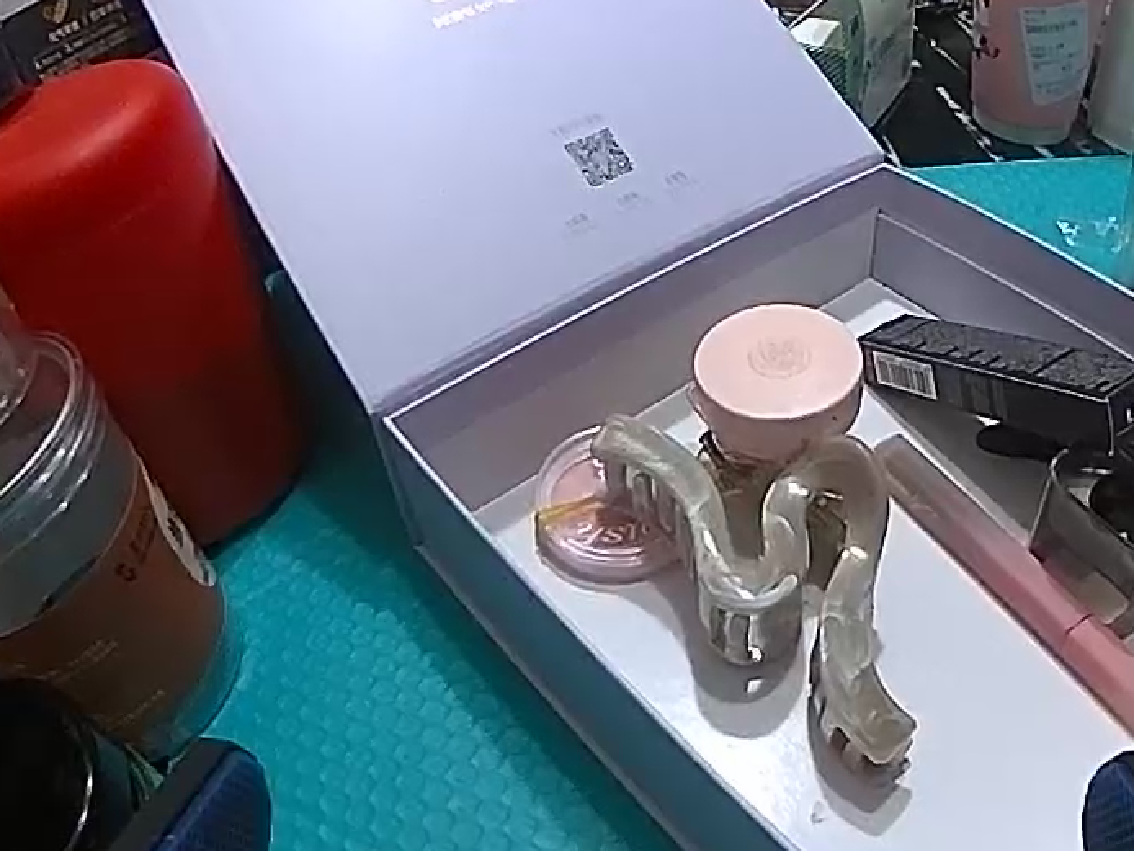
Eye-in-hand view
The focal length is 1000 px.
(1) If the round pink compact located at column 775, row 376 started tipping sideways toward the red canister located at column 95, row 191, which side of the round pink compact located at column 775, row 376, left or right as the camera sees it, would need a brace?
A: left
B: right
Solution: A
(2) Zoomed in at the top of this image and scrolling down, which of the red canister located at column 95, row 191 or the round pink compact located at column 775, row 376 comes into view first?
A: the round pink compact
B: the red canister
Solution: B
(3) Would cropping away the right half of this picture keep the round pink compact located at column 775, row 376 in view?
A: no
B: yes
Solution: A
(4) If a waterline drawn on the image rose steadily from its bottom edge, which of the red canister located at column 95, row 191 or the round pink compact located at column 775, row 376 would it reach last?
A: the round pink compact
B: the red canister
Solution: B
